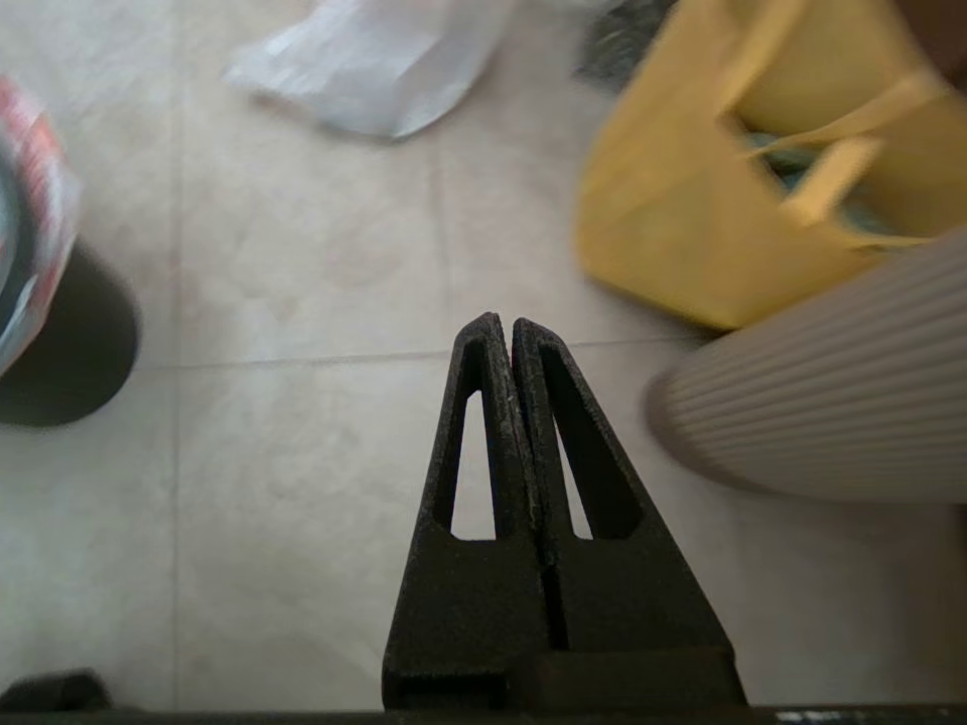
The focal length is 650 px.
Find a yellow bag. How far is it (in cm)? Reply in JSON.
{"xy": [806, 71], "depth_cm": 49.9}
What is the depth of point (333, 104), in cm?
72.7
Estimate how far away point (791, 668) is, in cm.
68.4
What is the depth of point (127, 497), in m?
0.68
